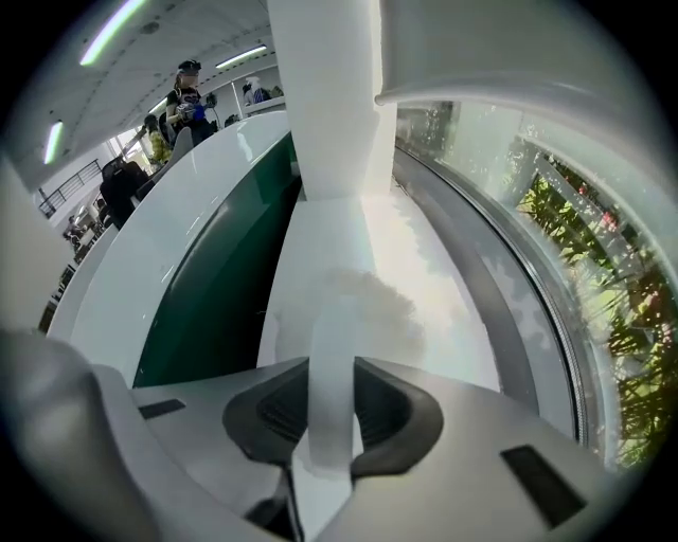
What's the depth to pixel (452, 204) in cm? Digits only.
21.2
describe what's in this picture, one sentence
A fisheye wrist view of a gripper with black pads around a white strip-like object near a white ledge, with a window and plants on the right and an office-like room with people on the left.
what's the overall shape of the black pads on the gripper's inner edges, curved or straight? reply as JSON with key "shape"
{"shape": "curved"}
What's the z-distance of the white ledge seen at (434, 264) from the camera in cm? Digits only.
20.3
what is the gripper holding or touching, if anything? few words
a white strip-like object
